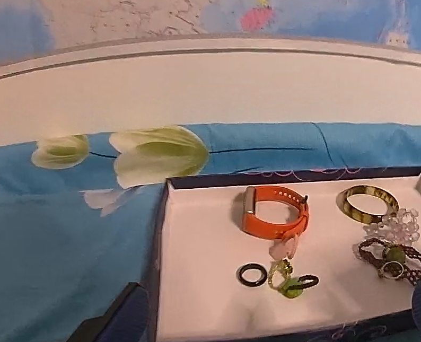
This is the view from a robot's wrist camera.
Prompt: which one is more distant the green bead charm at (292,285) or pixel (159,20)
Response: Pixel (159,20)

Prompt: Q: distance between pixel (120,74) and pixel (187,68)? Report lengths in m.
Response: Roughly 0.083 meters

Prompt: Relative to the camera, is pixel (419,261) nearer than pixel (120,74)?
Response: Yes

Prompt: whats closer to the camera pixel (189,261) or pixel (149,166)
Response: Pixel (189,261)

Prompt: Find the distance between pixel (155,113) and the camera. Report lengths in m.
Response: Roughly 0.404 meters

